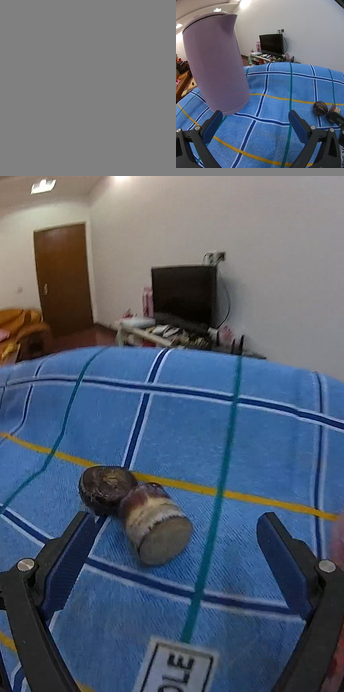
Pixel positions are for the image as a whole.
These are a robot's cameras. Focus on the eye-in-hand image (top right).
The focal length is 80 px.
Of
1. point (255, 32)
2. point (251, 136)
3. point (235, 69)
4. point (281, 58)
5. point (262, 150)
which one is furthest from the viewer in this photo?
point (255, 32)

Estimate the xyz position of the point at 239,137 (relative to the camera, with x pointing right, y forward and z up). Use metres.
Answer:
(-0.039, 0.123, -0.102)

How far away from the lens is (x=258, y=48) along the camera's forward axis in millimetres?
2163

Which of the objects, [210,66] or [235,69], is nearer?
[210,66]

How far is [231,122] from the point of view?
6.26 inches

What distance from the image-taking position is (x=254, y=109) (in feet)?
0.62

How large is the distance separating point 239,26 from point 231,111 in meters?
3.89

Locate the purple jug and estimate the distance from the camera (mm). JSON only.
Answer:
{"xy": [215, 62], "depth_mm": 121}

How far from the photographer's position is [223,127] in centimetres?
14.6

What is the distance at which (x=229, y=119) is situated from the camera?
0.545 feet

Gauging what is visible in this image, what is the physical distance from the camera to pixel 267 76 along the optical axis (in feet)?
0.83

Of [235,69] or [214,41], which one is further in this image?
[235,69]

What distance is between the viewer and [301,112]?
163 millimetres

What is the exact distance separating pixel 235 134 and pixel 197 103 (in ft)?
0.56

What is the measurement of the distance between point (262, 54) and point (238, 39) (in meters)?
2.40

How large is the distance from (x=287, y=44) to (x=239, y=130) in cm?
172.5

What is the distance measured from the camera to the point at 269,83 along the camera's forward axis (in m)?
0.24

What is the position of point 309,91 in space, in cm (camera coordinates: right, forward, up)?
(14.4, 19.6, -1.9)
